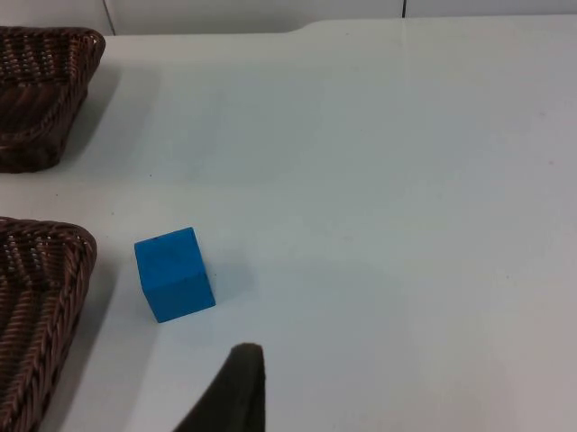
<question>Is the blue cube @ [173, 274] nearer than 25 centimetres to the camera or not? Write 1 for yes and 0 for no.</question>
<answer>0</answer>
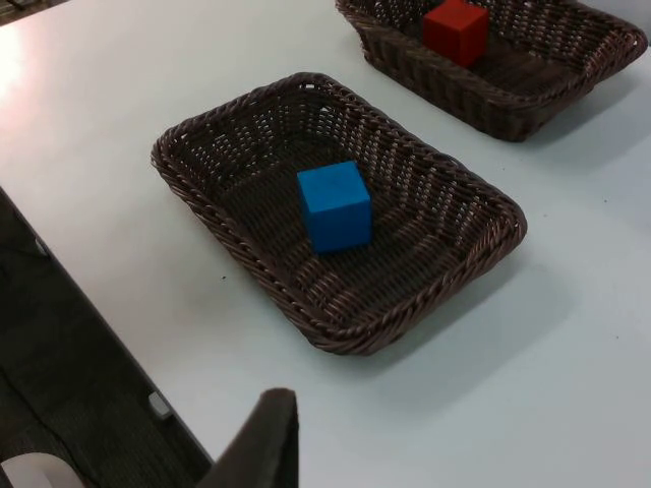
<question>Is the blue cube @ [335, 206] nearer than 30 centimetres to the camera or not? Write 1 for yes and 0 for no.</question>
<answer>0</answer>
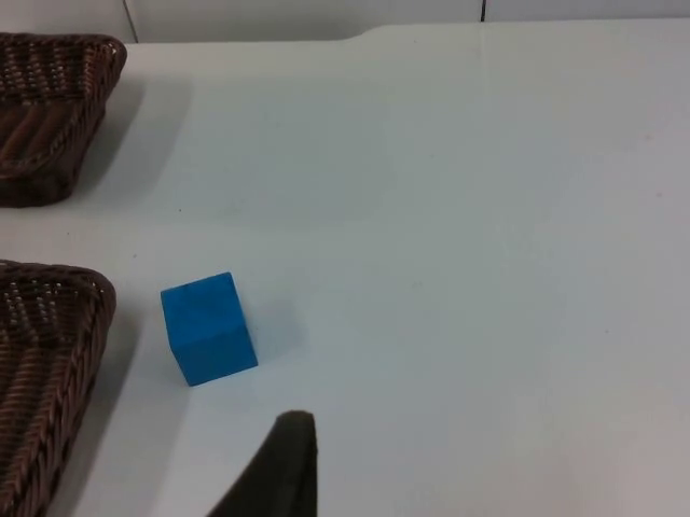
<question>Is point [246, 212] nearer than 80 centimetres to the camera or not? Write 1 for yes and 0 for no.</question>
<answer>1</answer>
